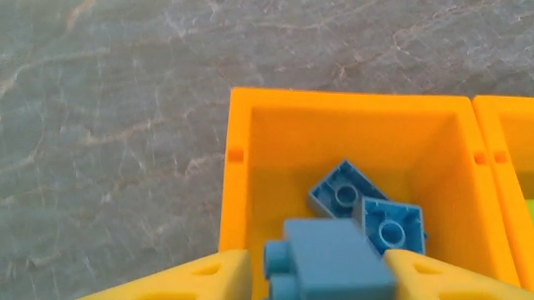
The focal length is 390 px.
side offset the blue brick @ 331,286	Right 0.3 centimetres.
